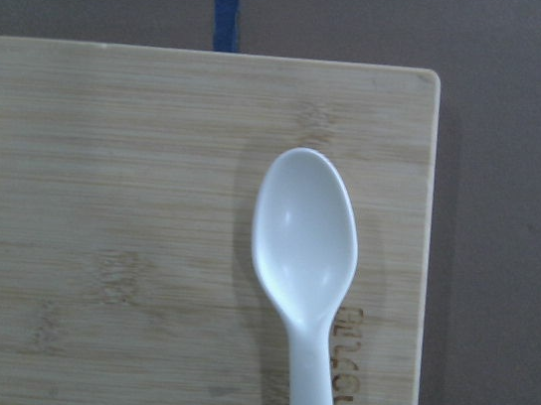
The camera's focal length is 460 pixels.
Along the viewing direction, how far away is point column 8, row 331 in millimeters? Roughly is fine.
165 millimetres, roughly.
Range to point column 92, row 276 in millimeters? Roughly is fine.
Looks like 166 millimetres.
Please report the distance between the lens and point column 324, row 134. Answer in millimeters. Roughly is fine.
I'd estimate 167 millimetres.
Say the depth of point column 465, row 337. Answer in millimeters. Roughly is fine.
About 172 millimetres from the camera.
